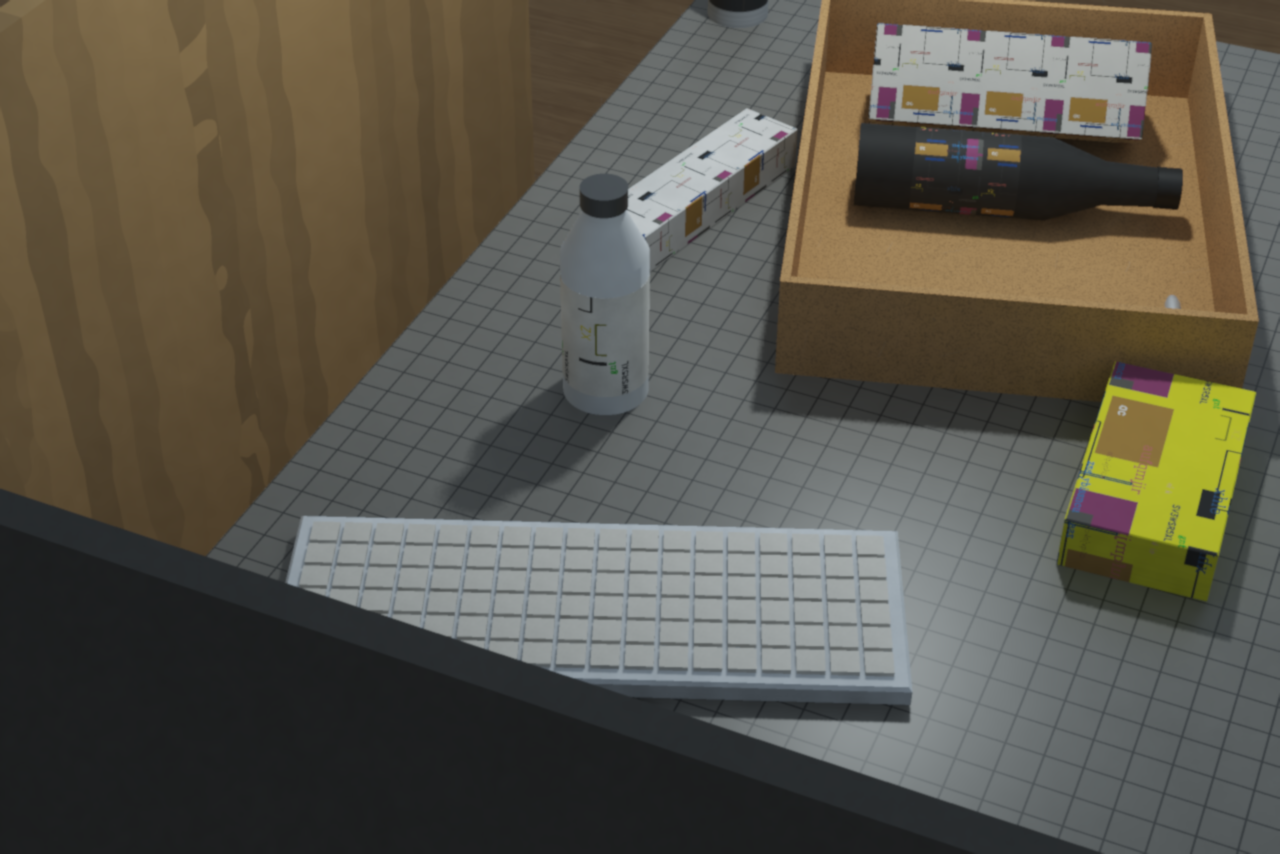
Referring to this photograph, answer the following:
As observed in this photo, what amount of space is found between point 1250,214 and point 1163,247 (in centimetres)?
8.7

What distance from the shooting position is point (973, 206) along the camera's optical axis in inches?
57.99

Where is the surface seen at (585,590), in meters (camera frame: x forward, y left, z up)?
(1.178, 0.031, -0.094)

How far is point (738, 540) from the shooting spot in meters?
1.211

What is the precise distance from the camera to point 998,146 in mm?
1462

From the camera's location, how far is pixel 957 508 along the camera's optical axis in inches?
49.55

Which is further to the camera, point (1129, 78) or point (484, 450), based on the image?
point (1129, 78)

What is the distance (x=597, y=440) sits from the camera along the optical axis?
1307 mm

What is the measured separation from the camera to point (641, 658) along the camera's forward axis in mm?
1137

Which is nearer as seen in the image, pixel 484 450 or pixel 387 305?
pixel 484 450

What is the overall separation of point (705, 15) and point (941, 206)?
0.358 m

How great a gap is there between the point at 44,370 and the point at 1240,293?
80.2 cm

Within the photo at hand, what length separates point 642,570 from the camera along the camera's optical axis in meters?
1.191

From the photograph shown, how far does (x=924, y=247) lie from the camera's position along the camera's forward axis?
1.468 meters

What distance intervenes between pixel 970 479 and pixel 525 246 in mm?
383

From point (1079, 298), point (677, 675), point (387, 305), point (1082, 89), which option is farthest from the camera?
point (387, 305)

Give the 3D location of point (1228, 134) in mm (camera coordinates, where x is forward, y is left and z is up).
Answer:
(1451, -417, 207)
